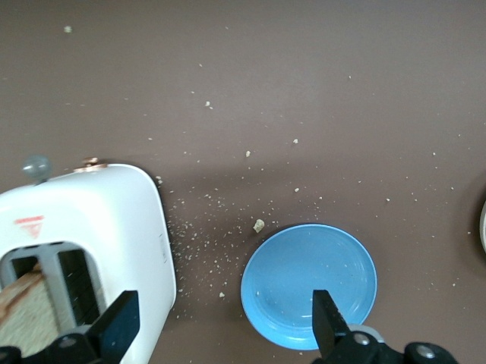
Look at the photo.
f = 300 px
To come in line with the gripper, should the blue plate at (306, 258) be moved right or left in this photo? Answer: left
From the camera's view, to reach the white toaster, which way must the blue plate at (306, 258) travel horizontally? Answer: left
When the blue plate at (306, 258) is moved over to the white toaster, does it end up farther from the camera or closer to it? Answer: closer
